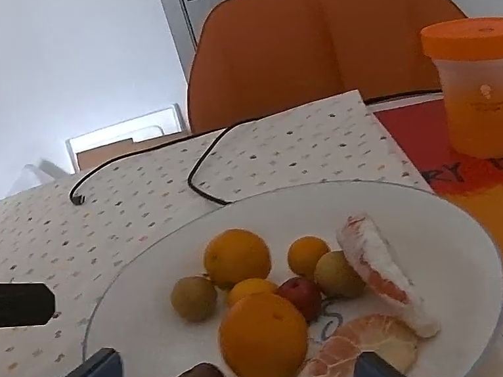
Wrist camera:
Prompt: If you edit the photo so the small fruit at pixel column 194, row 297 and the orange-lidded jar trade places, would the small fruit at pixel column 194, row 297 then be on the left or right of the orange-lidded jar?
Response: Right.

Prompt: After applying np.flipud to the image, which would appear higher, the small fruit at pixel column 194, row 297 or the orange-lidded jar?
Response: The small fruit.

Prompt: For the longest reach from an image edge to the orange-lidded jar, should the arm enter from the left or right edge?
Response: Left.

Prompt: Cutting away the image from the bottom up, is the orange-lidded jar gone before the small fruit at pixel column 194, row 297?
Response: No.

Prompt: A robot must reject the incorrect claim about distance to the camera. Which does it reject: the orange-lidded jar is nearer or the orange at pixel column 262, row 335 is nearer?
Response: The orange-lidded jar is nearer.

